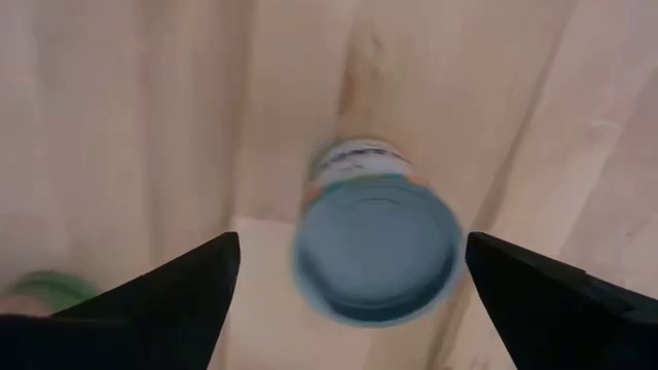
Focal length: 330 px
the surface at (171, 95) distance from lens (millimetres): 156
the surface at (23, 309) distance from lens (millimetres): 174
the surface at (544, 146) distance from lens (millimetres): 166
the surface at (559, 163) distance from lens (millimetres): 170
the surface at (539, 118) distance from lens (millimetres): 161
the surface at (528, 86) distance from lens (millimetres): 155
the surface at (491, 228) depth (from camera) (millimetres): 184
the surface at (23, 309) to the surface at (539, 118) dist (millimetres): 279
